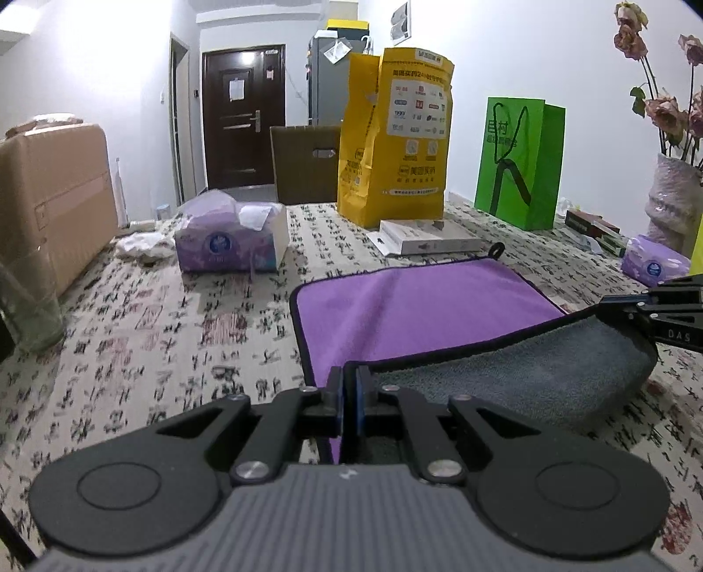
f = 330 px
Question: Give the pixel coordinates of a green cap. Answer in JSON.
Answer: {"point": null}

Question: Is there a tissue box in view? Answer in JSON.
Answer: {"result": true}

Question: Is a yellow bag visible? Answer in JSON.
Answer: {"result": true}

